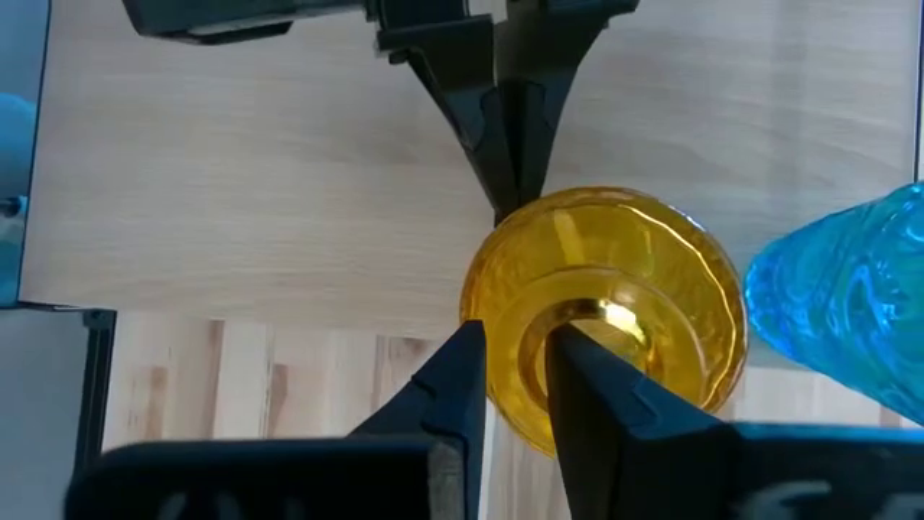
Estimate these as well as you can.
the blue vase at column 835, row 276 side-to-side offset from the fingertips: Right: 3.8 inches.
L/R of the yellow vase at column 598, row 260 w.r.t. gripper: Right.
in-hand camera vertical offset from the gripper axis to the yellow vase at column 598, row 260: Up: 0.7 inches.
